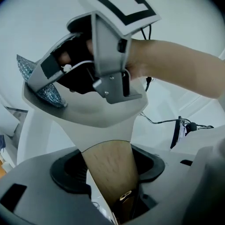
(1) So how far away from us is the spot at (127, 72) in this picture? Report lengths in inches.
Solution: 4.0 in
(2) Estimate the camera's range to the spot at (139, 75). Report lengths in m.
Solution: 0.109 m
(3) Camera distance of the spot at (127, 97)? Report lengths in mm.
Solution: 119 mm
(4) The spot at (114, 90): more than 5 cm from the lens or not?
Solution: Yes
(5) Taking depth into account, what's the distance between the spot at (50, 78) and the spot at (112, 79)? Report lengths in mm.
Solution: 93 mm
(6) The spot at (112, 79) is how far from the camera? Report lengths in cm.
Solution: 9.6 cm
